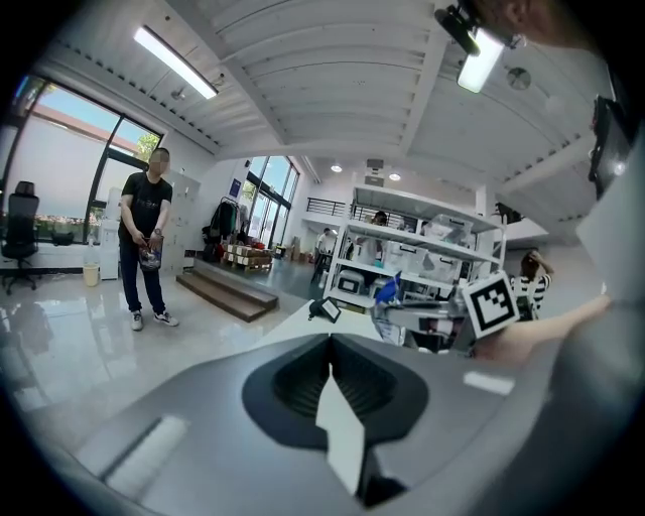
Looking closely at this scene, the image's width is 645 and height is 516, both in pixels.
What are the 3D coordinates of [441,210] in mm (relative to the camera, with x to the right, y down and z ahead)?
(1289, -535, 1435)

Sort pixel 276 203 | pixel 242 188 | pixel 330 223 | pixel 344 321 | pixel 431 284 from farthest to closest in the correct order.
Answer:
1. pixel 330 223
2. pixel 276 203
3. pixel 242 188
4. pixel 431 284
5. pixel 344 321

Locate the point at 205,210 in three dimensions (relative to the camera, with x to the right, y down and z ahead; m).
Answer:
(-2.801, -1.089, 2.854)

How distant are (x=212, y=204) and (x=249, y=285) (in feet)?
7.583

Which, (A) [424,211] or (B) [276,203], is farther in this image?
(B) [276,203]

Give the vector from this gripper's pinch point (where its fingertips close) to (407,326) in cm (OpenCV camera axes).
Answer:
(11.5, 5.2, 9.7)

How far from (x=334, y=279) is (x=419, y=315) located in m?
1.656

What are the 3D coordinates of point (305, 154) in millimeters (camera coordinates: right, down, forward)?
(-371, -1780, 2321)

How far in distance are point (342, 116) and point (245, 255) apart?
9.639ft

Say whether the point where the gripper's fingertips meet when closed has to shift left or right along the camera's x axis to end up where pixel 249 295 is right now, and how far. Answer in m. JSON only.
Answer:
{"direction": "left", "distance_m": 1.151}

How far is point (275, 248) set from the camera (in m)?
6.253

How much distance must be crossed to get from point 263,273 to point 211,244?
1.383m

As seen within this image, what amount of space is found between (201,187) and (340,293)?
362.1 centimetres

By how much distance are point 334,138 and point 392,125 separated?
94.1 centimetres

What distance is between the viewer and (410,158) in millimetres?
1866

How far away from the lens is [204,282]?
2.158m

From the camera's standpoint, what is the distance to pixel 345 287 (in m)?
1.723

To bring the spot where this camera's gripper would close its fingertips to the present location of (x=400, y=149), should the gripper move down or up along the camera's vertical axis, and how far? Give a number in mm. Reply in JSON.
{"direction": "up", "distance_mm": 1644}

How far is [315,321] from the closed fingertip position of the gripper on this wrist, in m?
0.559

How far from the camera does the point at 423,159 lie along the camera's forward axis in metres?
1.834

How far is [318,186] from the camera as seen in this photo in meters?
7.165

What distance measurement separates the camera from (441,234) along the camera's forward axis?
1418 mm

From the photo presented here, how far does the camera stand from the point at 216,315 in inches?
62.01

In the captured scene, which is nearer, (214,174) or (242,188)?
(214,174)

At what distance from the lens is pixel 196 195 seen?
2.228 m

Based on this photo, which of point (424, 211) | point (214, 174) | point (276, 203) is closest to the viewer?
point (424, 211)

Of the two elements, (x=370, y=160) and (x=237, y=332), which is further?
(x=370, y=160)
